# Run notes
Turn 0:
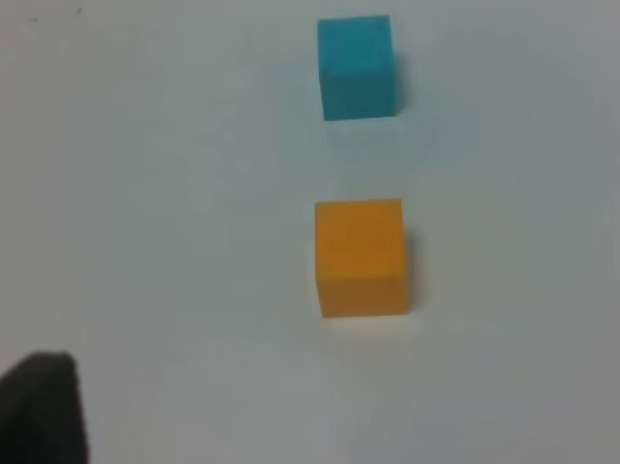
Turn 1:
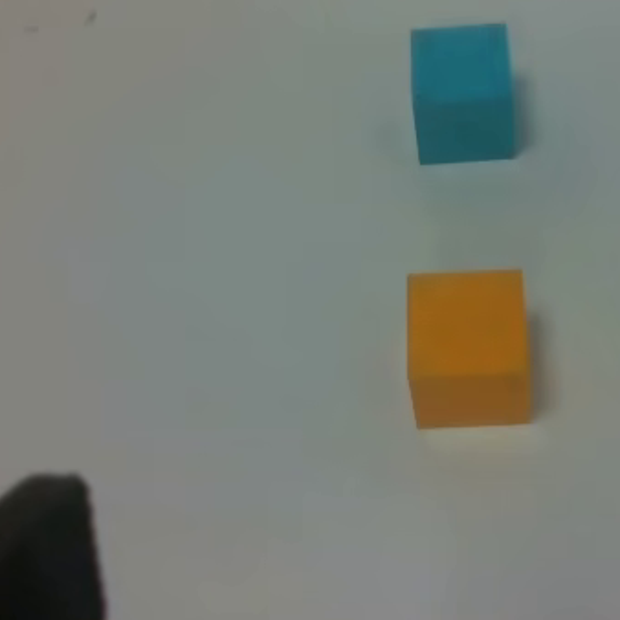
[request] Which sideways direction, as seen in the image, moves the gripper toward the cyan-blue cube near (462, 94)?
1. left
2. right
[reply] 2
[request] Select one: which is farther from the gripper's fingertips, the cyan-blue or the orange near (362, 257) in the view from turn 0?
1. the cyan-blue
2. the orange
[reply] 1
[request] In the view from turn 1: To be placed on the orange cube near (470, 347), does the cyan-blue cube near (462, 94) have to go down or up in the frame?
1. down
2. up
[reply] 1
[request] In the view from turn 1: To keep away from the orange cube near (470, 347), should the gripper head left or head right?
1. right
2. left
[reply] 2
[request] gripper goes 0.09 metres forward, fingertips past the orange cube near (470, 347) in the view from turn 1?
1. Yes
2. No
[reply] 2
